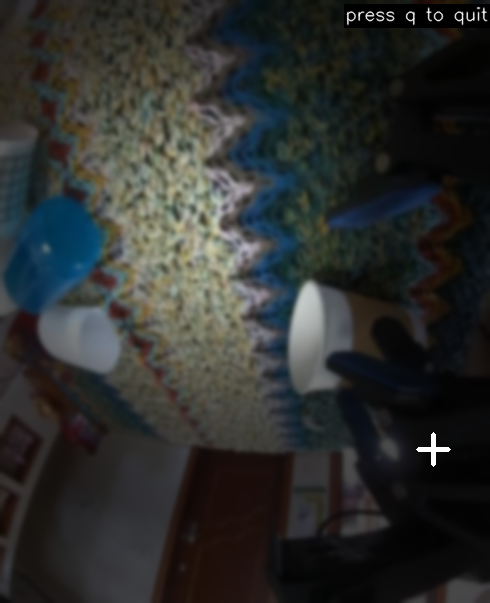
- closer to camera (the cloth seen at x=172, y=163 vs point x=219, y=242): the cloth seen at x=172, y=163
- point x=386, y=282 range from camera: 173 mm
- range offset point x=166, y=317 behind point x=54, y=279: 66 mm
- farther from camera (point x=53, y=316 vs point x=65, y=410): point x=65, y=410
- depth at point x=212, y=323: 225 mm
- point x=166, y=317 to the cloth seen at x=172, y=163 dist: 134 mm
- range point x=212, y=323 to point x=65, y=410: 1528 mm
